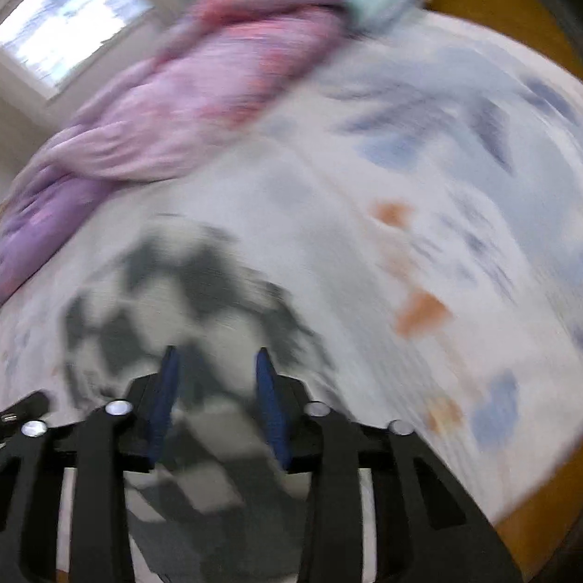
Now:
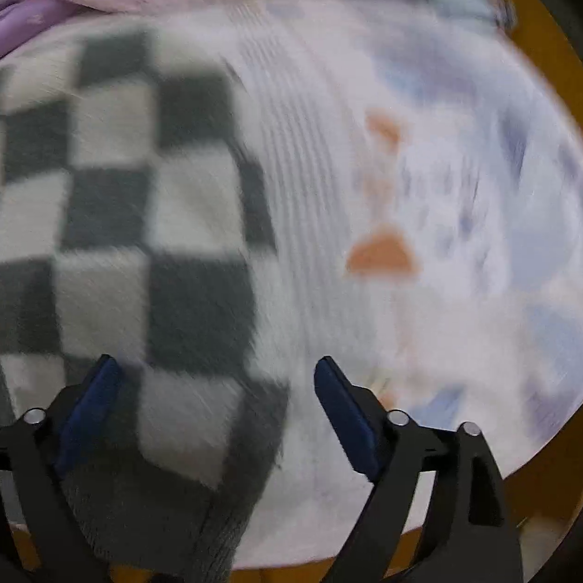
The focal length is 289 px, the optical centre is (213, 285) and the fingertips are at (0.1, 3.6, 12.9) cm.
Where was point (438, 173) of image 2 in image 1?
[442, 220]
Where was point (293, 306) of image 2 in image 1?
[368, 372]
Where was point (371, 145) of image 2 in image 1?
[385, 232]
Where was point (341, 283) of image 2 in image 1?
[398, 346]
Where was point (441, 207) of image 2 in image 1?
[453, 246]
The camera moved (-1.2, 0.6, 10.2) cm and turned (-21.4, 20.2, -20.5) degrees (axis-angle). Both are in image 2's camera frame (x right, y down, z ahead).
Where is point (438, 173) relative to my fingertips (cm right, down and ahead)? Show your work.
Match in image 1: (442, 220)
Lens distortion: large, but it has little effect on this depth
Corrected for the turn = (442, 220) rotated by (21.4, -20.2, 20.5) degrees = (347, 184)
Shift in x = 347 − 438 = -91 px
Pixels from centre = 347 − 213 = 134 px
Depth = (focal length × move right − pixels from centre × move ahead) ÷ shift = (289 × (-1.2) − 134 × 10.2) ÷ (-91) = (-346.8 − 1366.8) ÷ (-91) = -1713.6 ÷ (-91) = 18.8 cm
Right of the camera ≈ 20.6 cm
Down from the camera ≈ -10.2 cm
From the fingertips = (right, down, depth) − fingertips = (20.6, -10.2, 18.8) − (0.1, 3.6, 12.9) = (20.5, -13.8, 5.9) cm
Is that point where the fingertips would close? no
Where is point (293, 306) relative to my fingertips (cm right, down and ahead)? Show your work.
Match in image 1: (368, 372)
Lens distortion: too large to triangulate
Depth ≈ 16.5 cm
Right of the camera ≈ 4.7 cm
Down from the camera ≈ 1.3 cm
From the fingertips = (right, down, depth) − fingertips = (4.7, 1.3, 16.5) − (0.1, 3.6, 12.9) = (4.6, -2.3, 3.6) cm
Is that point where the fingertips would close? no
